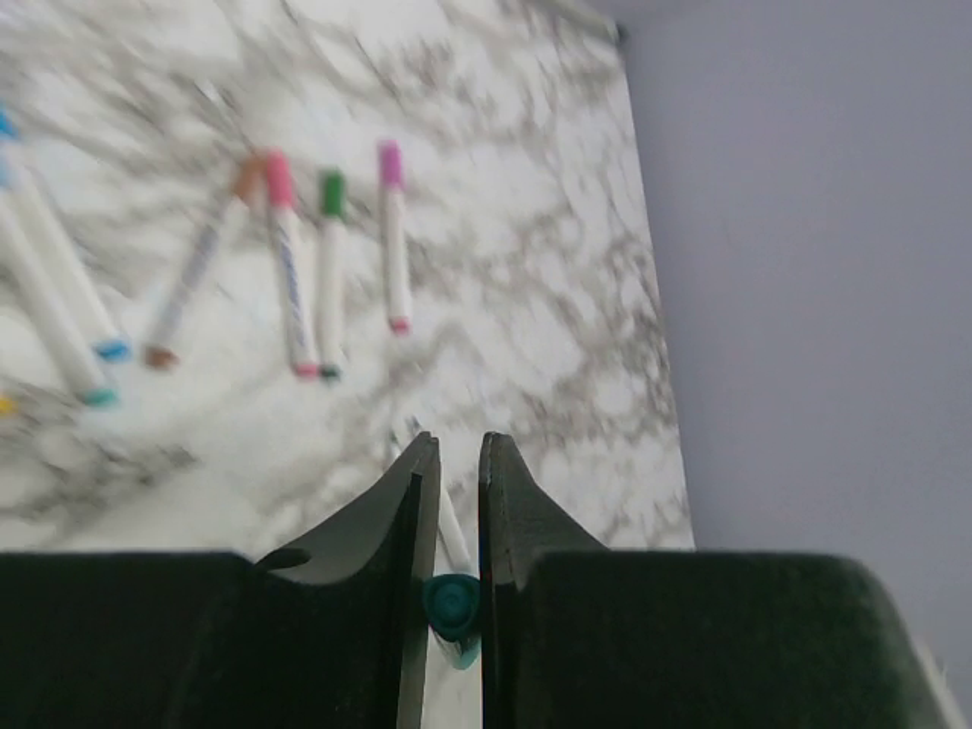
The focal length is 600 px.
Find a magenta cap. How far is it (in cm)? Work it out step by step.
Location: (278, 170)
Endpoints: (275, 150), (283, 206)
Size in the image = √((283 − 275)² + (206 − 150)²) = 57 px
True size ≈ 3.0 cm
Distance from the camera = focal length × true size ÷ size in the image = 600 × 3.0 ÷ 57 = 31.6 cm
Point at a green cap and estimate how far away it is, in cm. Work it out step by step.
Location: (331, 181)
Endpoints: (332, 170), (332, 216)
Size in the image = 216 − 170 = 46 px
True size ≈ 2.7 cm
Distance from the camera = focal length × true size ÷ size in the image = 600 × 2.7 ÷ 46 = 35.2 cm
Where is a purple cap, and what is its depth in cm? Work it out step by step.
Location: (389, 155)
Endpoints: (389, 140), (392, 187)
Size in the image = √((392 − 389)² + (187 − 140)²) = 47 px
True size ≈ 3.1 cm
Distance from the camera = focal length × true size ÷ size in the image = 600 × 3.1 ÷ 47 = 39.6 cm
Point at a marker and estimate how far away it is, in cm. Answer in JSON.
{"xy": [224, 228], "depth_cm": 29.3}
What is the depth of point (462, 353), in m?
0.431
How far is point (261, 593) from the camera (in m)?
0.039
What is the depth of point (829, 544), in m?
0.659
